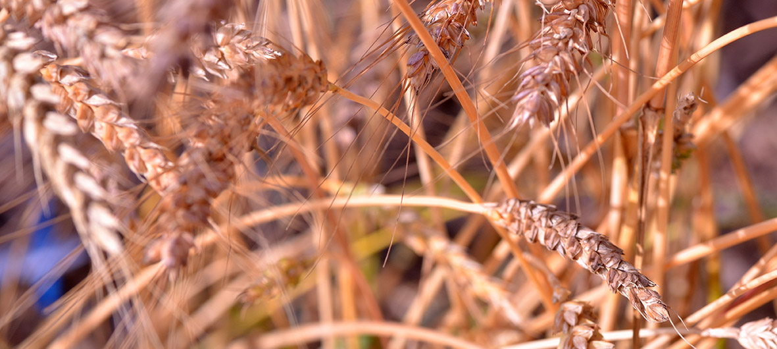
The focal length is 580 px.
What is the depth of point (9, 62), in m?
0.259
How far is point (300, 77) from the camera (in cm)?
20.6
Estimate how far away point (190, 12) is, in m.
0.152
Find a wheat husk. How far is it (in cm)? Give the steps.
Location: (580, 250)
Endpoints: (493, 203), (668, 311)
Apparent span = √((668 - 493)² + (311 - 203)²) = 206 px
Actual span ≈ 7.5 cm
Depth = focal length × actual span / apparent span = 580 × 7.5 / 206 = 21.1 cm
